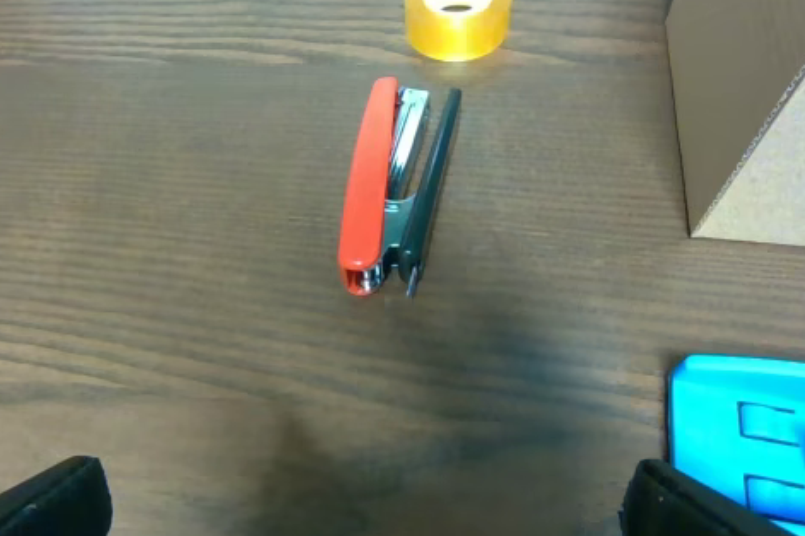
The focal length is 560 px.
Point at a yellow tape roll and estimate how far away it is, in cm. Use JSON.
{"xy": [457, 12], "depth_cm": 25.4}
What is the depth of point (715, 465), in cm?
16.1
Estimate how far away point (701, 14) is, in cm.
22.2
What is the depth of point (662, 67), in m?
0.258
